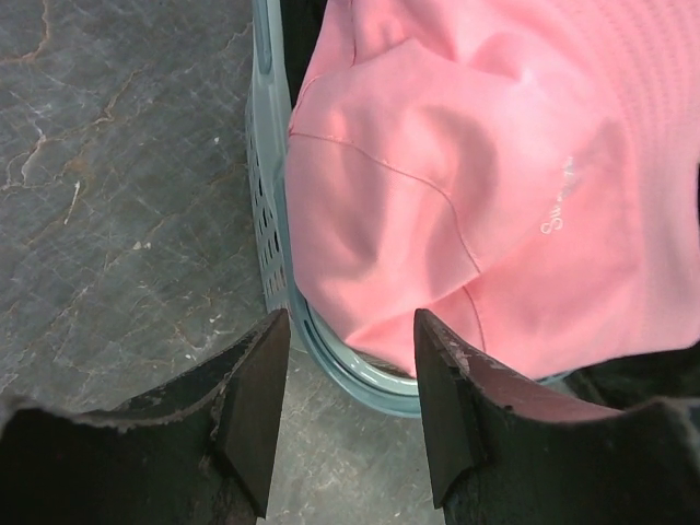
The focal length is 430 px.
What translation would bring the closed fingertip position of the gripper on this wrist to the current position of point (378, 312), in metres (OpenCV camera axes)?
(0.012, 0.003, 0.035)

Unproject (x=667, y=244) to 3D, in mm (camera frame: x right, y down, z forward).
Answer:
(152, -8, 207)

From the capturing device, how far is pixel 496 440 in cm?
6.2

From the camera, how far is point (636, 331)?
8.60 inches

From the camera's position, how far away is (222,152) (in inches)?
14.18

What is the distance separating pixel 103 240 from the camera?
31.0cm

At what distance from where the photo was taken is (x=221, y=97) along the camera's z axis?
0.37m

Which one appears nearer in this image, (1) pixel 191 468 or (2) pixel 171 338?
(1) pixel 191 468

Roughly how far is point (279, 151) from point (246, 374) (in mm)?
136

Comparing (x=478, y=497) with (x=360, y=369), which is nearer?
(x=478, y=497)

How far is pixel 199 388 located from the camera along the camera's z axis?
0.268 feet

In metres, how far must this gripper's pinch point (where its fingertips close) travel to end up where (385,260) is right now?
0.03

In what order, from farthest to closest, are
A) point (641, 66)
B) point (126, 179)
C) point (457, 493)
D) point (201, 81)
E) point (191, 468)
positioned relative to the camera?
point (201, 81) → point (126, 179) → point (641, 66) → point (457, 493) → point (191, 468)

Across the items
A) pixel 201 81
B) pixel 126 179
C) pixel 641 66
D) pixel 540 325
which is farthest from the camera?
pixel 201 81

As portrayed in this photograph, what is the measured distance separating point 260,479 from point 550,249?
0.17 m

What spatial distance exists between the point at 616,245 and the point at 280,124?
0.566 ft

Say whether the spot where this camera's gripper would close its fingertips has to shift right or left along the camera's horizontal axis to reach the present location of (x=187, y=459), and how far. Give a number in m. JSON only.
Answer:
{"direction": "left", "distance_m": 0.021}

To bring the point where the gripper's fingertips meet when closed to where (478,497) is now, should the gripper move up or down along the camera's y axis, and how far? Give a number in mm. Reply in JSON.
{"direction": "down", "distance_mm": 22}

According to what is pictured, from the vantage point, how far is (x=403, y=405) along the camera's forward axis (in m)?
0.20

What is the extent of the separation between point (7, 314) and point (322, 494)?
0.26 metres

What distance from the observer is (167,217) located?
332 millimetres

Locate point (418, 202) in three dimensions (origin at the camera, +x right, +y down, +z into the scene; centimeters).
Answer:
(2.3, -2.2, 15.8)

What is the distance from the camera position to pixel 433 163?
14.9 cm

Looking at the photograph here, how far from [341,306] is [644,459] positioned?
148 mm

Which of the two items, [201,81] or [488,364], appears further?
[201,81]

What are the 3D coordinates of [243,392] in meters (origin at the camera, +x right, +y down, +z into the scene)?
(-0.023, 0.026, 0.086)

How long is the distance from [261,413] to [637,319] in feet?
0.65
